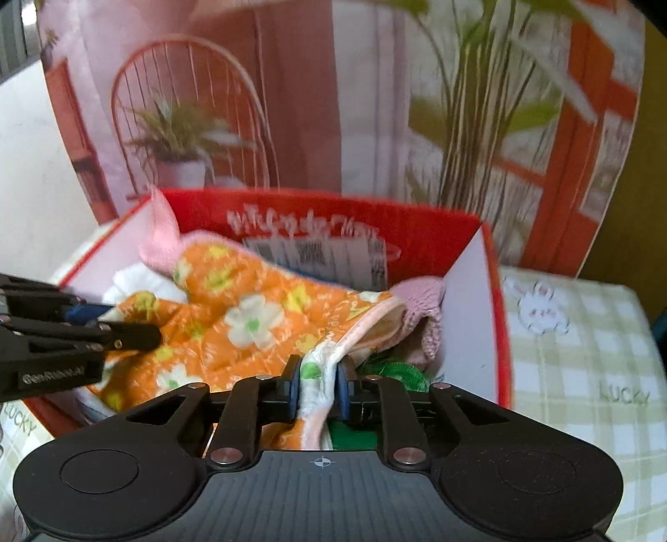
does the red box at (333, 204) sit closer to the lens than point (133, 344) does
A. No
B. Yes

A. No

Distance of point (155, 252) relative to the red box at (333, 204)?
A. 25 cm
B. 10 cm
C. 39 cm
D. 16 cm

D. 16 cm

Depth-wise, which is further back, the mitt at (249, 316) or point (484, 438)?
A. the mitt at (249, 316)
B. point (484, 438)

A. the mitt at (249, 316)

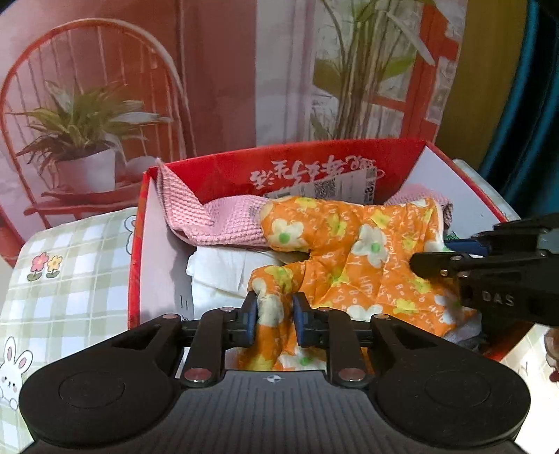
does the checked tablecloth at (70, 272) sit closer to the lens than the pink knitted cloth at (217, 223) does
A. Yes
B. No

B. No

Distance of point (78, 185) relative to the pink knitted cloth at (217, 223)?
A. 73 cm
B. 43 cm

B. 43 cm

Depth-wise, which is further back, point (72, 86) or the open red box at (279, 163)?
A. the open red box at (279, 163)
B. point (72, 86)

B. point (72, 86)

